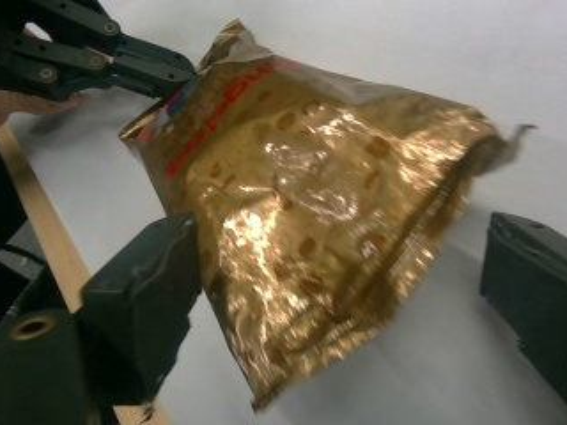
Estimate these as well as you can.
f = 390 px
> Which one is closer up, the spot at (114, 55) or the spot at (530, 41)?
the spot at (530, 41)
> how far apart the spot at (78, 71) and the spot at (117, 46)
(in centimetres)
2.3 centimetres
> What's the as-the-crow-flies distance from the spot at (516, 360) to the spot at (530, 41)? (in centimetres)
11.3 centimetres
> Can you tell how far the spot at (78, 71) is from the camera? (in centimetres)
19.8 centimetres
